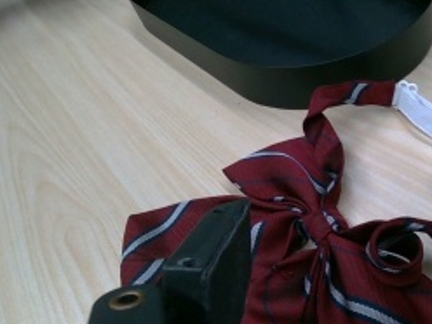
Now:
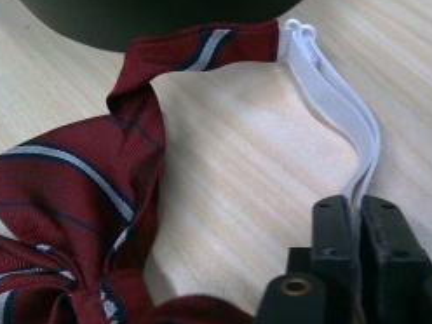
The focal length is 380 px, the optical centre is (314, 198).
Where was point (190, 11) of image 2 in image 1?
[350, 78]
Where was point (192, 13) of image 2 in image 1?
[351, 79]
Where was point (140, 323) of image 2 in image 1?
[346, 232]
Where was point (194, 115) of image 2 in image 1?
[351, 137]
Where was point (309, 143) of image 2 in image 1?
[429, 144]
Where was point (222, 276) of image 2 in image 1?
[386, 217]
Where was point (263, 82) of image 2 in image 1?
[393, 116]
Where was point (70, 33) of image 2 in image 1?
[269, 101]
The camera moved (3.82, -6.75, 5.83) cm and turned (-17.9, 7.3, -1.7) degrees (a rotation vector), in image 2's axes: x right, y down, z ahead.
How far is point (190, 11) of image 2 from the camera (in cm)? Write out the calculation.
Match in image 1: (350, 78)
Lens distortion: small
Without the rotation = (350, 78) rotated by (17.9, -7.3, 1.7) degrees = (309, -71)
Shift in x = 309 - 190 = 119 px
Pixels from centre = 309 - 314 = -5 px
Depth = (focal length * move right - pixels from centre * move ahead) / shift = (380 * 3.82 - (-5) * 5.83) / 119 = (1451.6 - (-29.15)) / 119 = 1480.75 / 119 = 12.4 cm
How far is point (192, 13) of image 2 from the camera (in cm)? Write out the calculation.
Match in image 1: (351, 79)
Lens distortion: small
Without the rotation = (351, 79) rotated by (17.9, -7.3, 1.7) degrees = (310, -69)
Shift in x = 310 - 192 = 118 px
Pixels from centre = 310 - 314 = -4 px
Depth = (focal length * move right - pixels from centre * move ahead) / shift = (380 * 3.82 - (-4) * 5.83) / 118 = (1451.6 - (-23.32)) / 118 = 1474.92 / 118 = 12.5 cm
